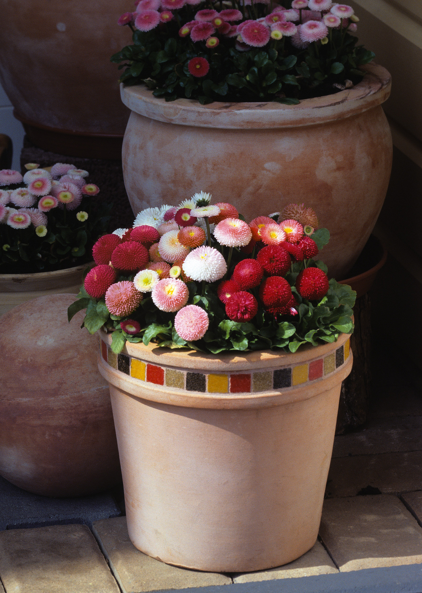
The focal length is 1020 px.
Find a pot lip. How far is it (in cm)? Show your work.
Position in the image: (263, 110)
Opposite edges: (132, 110), (386, 98)
Span in the image = sqrt((386 - 132)^2 + (110 - 98)^2) = 254 px
Real span ≈ 29.1 cm
Depth = focal length * real span / span in the image = 1020 * 29.1 / 254 = 116.9 cm
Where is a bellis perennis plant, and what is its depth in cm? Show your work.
Position in the image: (215, 280)
Opposite edges: (85, 280), (353, 291)
Span in the image = sqrt((353 - 85)^2 + (291 - 280)^2) = 268 px
Real span ≈ 26.2 cm
Depth = focal length * real span / span in the image = 1020 * 26.2 / 268 = 99.7 cm
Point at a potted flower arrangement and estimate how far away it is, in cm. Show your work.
Position in the image: (219, 379)
Opposite edges: (208, 195), (234, 569)
Span in the image = sqrt((234 - 208)^2 + (569 - 195)^2) = 375 px
Real span ≈ 36.9 cm
Depth = focal length * real span / span in the image = 1020 * 36.9 / 375 = 100.4 cm
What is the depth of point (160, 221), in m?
1.081
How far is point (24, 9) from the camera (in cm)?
148.6
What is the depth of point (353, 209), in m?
1.212
